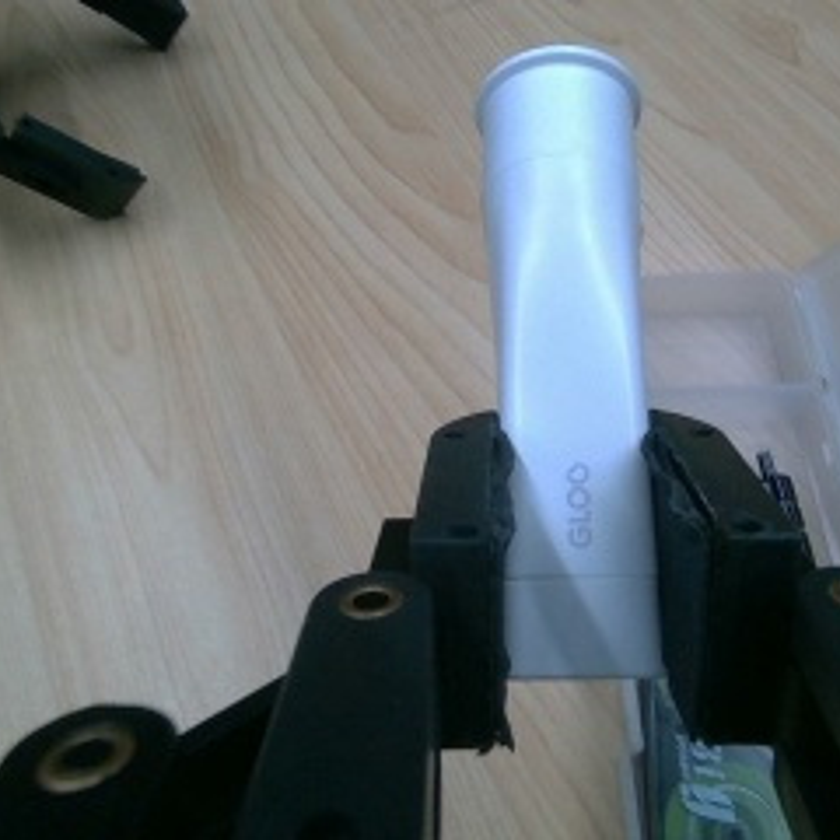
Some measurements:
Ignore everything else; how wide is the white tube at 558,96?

20 mm

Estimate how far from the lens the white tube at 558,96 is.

123 mm

